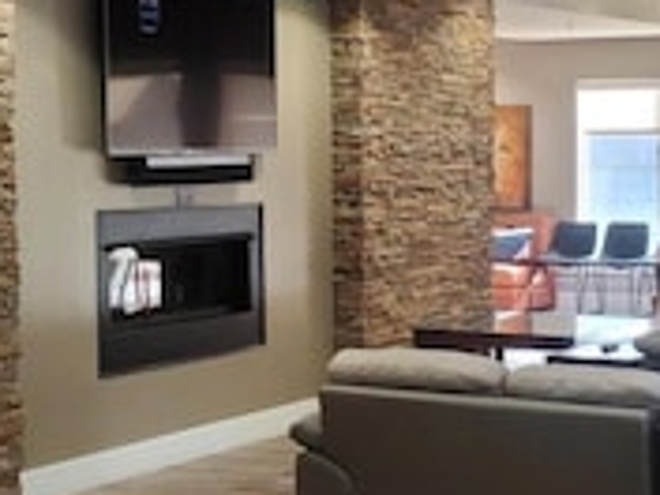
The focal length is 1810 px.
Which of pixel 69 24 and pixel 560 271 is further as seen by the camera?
pixel 560 271

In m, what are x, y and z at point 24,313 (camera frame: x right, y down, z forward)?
(-1.30, 0.28, 7.91)

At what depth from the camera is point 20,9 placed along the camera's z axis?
25.8 feet

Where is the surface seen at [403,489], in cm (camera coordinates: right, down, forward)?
(23, 75, 557)

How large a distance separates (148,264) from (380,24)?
2.09m

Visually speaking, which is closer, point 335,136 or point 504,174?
point 335,136

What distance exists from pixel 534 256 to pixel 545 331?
7.87 metres

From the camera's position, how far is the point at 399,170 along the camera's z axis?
10083mm

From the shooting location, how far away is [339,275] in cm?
992

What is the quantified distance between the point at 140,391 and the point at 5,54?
75.0 inches

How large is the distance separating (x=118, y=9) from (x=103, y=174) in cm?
74

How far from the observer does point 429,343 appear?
8.74 m

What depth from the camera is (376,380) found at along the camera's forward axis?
18.5ft

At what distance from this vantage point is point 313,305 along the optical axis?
32.3ft

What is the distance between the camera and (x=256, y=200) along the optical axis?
30.7ft

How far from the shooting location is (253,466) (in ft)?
28.3

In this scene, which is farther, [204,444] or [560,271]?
[560,271]

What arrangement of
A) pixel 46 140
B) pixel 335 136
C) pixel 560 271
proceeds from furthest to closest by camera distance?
pixel 560 271 → pixel 335 136 → pixel 46 140

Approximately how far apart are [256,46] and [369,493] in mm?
3943

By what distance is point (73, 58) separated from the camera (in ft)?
26.7

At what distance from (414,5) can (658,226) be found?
23.6ft

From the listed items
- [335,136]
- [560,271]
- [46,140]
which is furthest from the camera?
[560,271]

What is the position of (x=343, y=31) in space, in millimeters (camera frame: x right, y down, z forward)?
(78, -1154, 9788)
